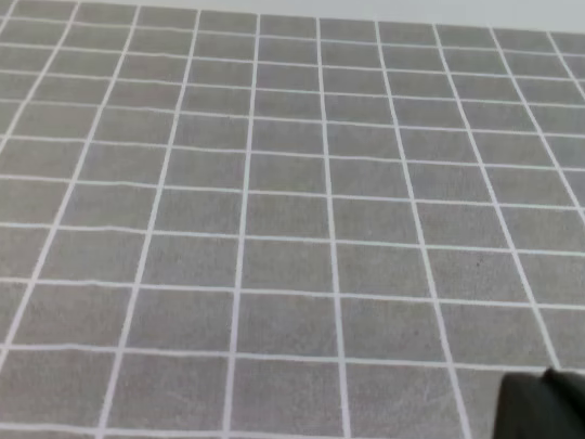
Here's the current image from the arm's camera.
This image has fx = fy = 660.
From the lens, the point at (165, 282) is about 305 mm away.
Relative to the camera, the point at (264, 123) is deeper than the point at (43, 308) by 135 mm.
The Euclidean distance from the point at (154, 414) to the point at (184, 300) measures 60 mm.
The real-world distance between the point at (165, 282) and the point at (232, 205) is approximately 66 mm.
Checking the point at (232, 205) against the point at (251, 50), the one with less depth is the point at (232, 205).
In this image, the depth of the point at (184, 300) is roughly 299 mm.
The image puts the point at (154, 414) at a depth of 254 mm.
